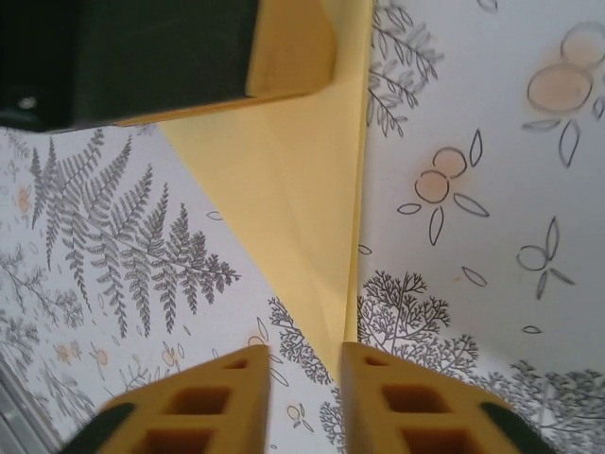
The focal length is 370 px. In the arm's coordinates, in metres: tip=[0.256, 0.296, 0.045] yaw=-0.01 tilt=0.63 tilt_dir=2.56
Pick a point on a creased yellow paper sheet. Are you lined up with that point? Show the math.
Creased yellow paper sheet: at (278, 165)
Going straight down, the gripper lands at: (359, 318)
Gap right in the image ≈ -0.029 m
Gap up in the image ≈ 0.050 m
Image right, in the arm's axes = (cos(yaw), sin(yaw)) = (cos(-0.01), sin(-0.01)) = (1.000, -0.010)
Image up, in the arm's axes = (-sin(yaw), cos(yaw)) = (0.010, 1.000)
Move = gap right * image right + gap up * image up = -0.029 * (1.000, -0.010) + 0.050 * (0.010, 1.000) = (-0.029, 0.050) m
Target = tip + move = (0.256, 0.296) + (-0.029, 0.050) = (0.227, 0.346) m
Length of the move = sqrt((-0.029)^2 + 0.050^2) = 0.058 m
Lined up (within 0.02 m)? 0.058 >= 0.02, so no
